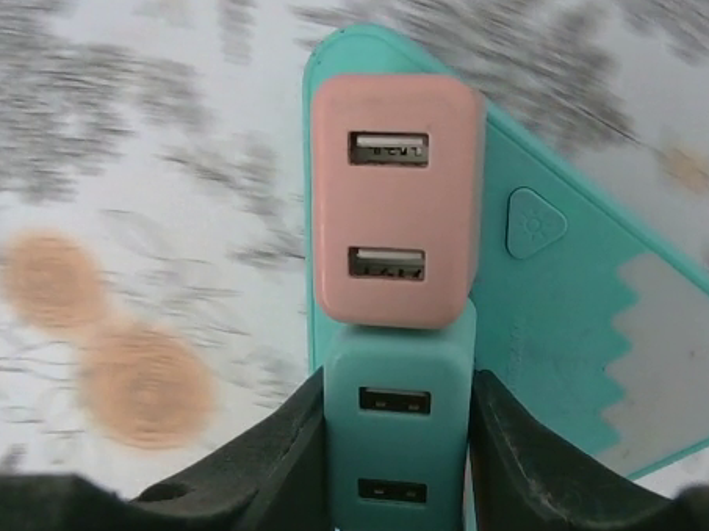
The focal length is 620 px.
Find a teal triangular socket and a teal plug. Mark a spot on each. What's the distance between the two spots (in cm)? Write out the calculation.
Teal triangular socket: at (598, 320), depth ≈ 14.1 cm
Teal plug: at (396, 461), depth ≈ 11.1 cm
Gap in the image plane ≈ 5.2 cm
Depth gap = 14.1 - 11.1 = 3.0 cm
Distance = √(gap in the image plane² + depth gap²) = √(5.2² + 3.0²) = 6.0 cm
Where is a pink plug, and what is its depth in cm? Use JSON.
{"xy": [396, 204], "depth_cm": 9.7}
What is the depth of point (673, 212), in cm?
18.0
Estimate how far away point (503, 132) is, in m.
0.132
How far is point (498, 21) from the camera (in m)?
0.163
